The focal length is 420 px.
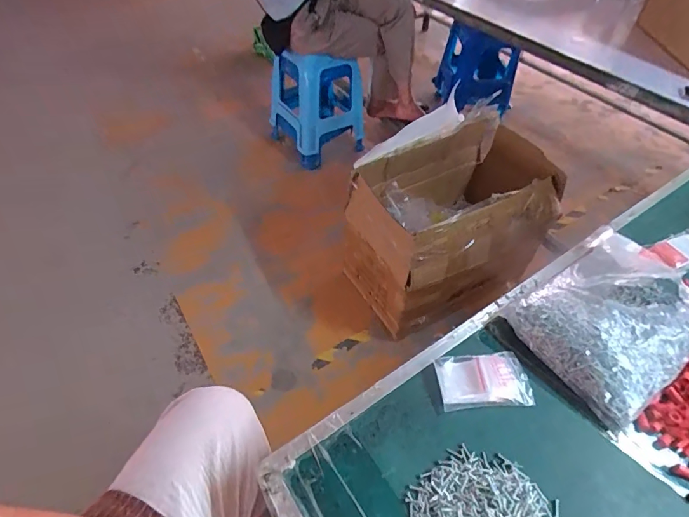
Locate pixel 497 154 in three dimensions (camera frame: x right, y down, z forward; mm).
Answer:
(555, -376, 1511)

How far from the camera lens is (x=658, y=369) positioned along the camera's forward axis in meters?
0.532

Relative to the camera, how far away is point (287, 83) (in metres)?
1.965

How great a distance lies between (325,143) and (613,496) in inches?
74.82

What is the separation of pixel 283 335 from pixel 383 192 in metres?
0.622

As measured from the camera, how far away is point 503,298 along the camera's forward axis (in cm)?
64.8

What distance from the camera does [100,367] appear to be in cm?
142.3

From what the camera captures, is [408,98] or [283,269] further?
[408,98]

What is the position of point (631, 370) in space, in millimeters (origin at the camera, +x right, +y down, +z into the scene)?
(359, 140, 521)

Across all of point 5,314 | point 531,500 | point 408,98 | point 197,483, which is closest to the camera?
point 531,500

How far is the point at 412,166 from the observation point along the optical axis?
1476 mm

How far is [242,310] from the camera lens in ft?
5.073

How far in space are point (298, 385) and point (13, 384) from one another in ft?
3.068

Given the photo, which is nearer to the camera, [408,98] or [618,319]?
[618,319]

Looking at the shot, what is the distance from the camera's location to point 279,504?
454 millimetres

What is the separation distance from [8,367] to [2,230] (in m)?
0.474

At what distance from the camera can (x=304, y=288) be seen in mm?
1550

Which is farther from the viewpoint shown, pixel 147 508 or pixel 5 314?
pixel 5 314

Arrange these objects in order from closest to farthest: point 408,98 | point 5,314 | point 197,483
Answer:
1. point 197,483
2. point 5,314
3. point 408,98

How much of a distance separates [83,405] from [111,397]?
10.0cm

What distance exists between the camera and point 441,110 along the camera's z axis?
1.427m

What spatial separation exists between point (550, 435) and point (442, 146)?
1.153 meters

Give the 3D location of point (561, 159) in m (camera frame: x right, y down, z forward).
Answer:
(1.152, -0.525, 2.217)
